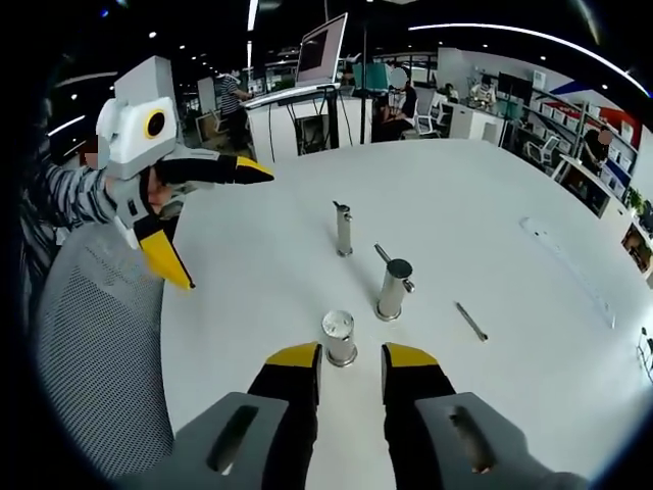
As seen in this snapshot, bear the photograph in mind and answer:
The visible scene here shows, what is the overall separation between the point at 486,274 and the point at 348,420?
8.74 inches

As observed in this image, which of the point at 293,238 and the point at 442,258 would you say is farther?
the point at 293,238

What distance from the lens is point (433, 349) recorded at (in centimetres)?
16.7

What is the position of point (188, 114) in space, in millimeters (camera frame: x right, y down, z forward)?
(-3112, -2764, 2954)

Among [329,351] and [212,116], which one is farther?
[212,116]

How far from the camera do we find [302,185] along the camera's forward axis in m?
0.384

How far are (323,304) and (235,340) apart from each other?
0.096 meters

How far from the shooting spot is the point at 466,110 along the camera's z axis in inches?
89.63

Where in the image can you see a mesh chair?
(92,336)

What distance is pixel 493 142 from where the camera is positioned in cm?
262.6

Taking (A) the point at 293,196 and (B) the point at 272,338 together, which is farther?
(A) the point at 293,196

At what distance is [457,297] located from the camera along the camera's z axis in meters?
0.203

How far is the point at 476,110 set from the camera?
2.454 metres

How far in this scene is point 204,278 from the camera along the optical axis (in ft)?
0.761

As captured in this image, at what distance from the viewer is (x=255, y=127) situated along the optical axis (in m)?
1.616

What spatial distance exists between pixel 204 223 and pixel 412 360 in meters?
0.365

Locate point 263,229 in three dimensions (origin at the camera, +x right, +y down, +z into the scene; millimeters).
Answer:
(-109, -29, 296)

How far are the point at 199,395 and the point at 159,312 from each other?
15.1 cm
